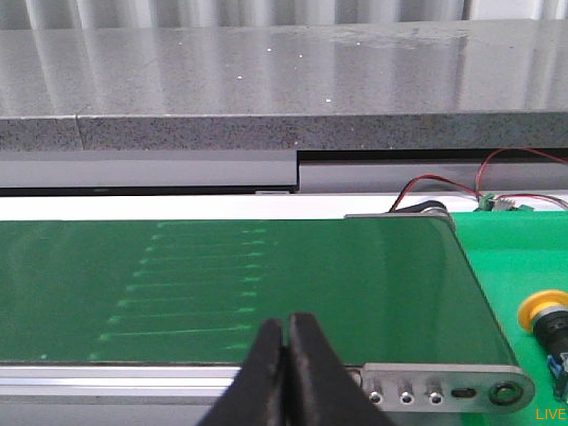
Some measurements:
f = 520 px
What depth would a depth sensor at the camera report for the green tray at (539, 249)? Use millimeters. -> 454 millimeters
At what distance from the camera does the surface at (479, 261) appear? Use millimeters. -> 444 millimeters
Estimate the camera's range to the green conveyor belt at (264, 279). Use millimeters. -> 322 millimeters
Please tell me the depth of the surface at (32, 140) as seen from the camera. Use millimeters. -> 545 millimeters
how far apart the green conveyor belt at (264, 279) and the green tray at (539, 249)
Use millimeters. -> 268 millimeters
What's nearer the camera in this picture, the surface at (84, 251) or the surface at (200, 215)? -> the surface at (84, 251)
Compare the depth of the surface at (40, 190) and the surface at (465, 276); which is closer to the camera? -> the surface at (465, 276)
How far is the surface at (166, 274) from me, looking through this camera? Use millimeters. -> 330 millimeters
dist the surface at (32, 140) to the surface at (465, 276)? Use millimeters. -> 449 millimeters
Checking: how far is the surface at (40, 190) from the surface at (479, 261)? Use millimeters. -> 472 millimeters
